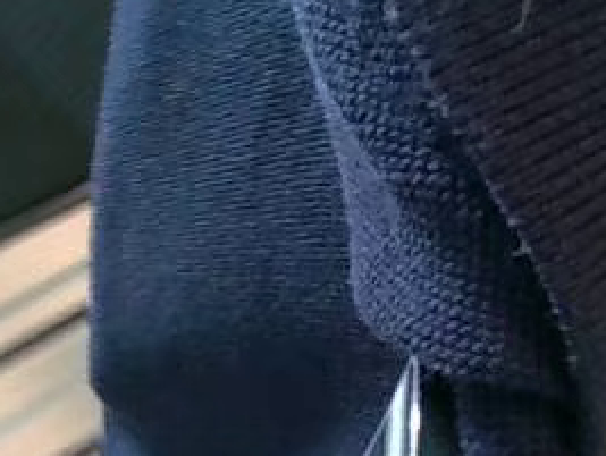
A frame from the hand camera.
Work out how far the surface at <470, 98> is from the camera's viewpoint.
About 6.2 centimetres.
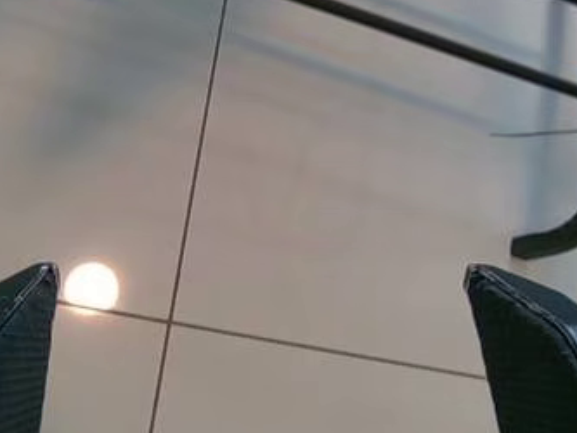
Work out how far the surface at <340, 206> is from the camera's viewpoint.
About 78.8 centimetres.
